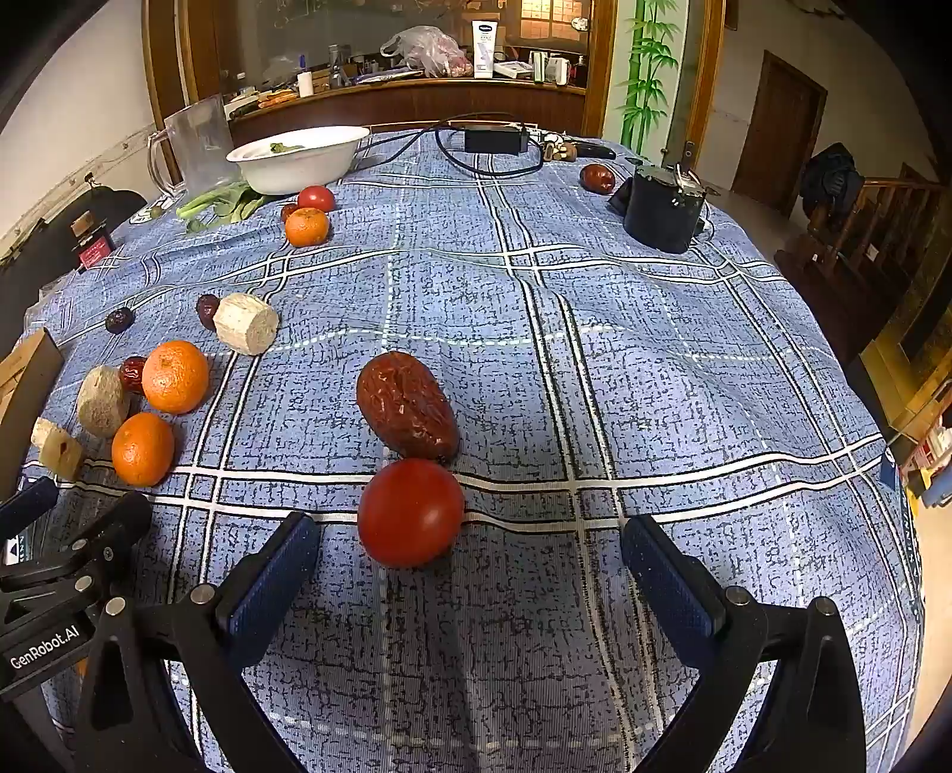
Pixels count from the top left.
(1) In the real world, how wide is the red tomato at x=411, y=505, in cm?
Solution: 2.9 cm
